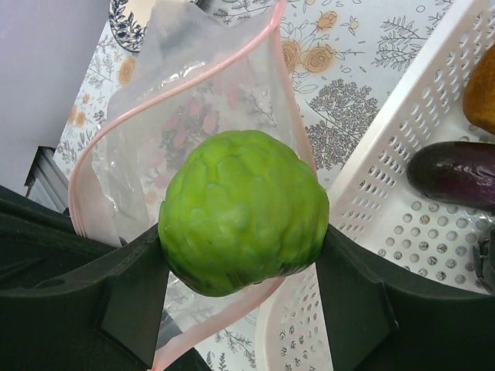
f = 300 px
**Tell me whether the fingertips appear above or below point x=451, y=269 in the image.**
above

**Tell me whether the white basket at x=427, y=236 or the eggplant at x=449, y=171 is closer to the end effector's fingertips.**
eggplant

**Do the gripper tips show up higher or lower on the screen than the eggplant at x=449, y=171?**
lower

